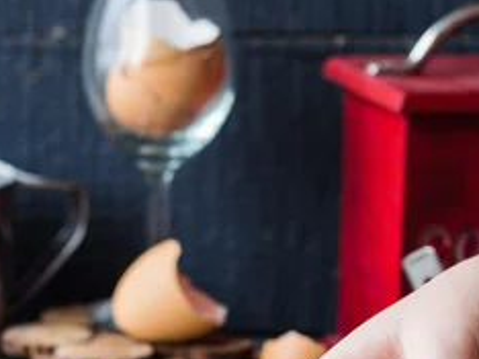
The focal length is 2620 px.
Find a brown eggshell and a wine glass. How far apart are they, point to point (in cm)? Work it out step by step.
Brown eggshell: at (166, 89), depth ~ 121.2 cm
Wine glass: at (158, 74), depth ~ 120.8 cm
Gap across the image ~ 0.7 cm
Depth gap = 121.2 - 120.8 = 0.4 cm
Distance = sqrt(gap across the image**2 + depth gap**2) = sqrt(0.7**2 + 0.4**2) = 0.8 cm
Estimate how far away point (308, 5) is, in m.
1.32
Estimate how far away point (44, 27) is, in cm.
131.6
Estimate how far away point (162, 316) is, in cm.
119.4
